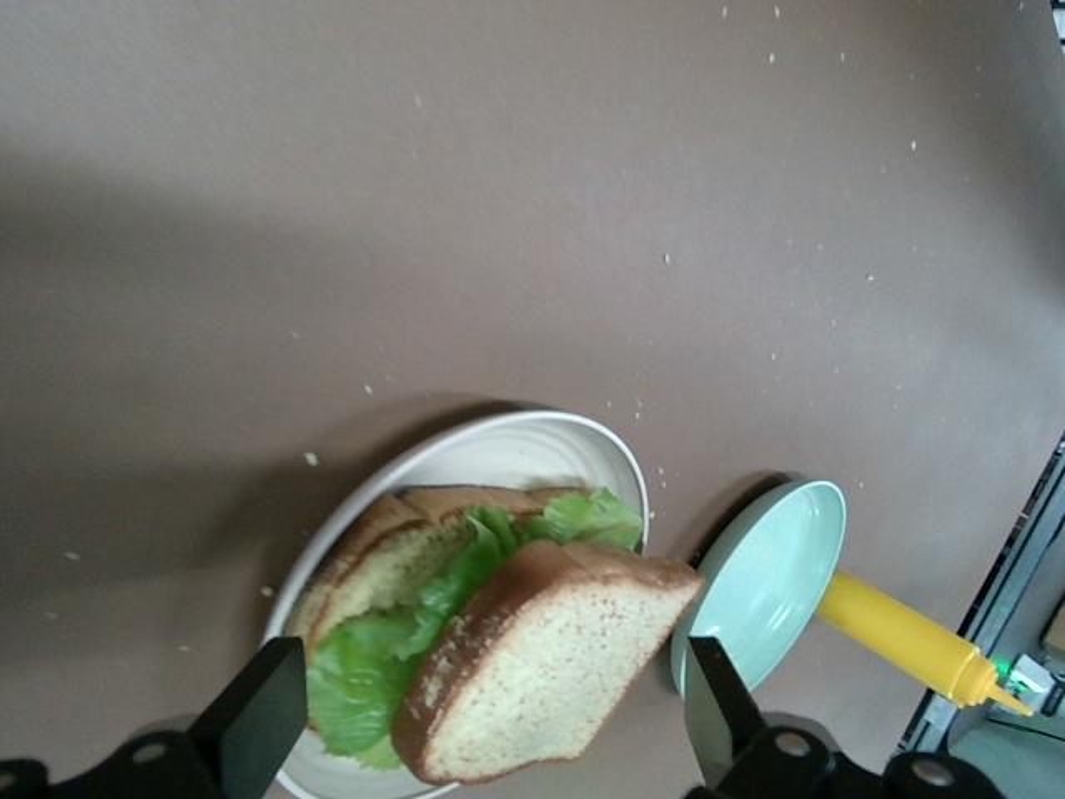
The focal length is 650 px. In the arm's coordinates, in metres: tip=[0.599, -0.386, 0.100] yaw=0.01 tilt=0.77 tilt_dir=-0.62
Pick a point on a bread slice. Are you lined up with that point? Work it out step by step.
Bread slice: at (520, 681)
Going straight down, the gripper lands at: (351, 488)
Offset right in the picture ≈ 0.026 m
Offset up in the picture ≈ -0.062 m
Picture right, in the arm's axes = (cos(yaw), sin(yaw)) = (cos(0.01), sin(0.01)) = (1.000, 0.010)
Picture up, in the arm's axes = (-sin(yaw), cos(yaw)) = (-0.010, 1.000)
Move = offset right · picture right + offset up · picture up = 0.026 · (1.000, 0.010) + (-0.062) · (-0.010, 1.000) = (0.027, -0.062) m
Goal = tip + move = (0.599, -0.386) + (0.027, -0.062) = (0.626, -0.448) m
Distance to move = √(0.027² + (-0.062)²) = 0.068 m
Lined up (within 0.02 m)? 0.068 ≥ 0.02, so no
